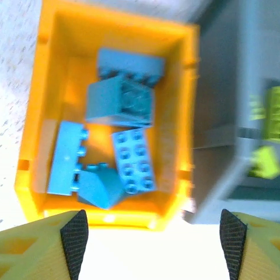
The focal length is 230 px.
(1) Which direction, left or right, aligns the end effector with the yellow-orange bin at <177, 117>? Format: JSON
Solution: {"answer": "right"}
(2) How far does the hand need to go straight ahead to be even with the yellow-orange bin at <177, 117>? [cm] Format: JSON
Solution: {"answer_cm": 10.4}
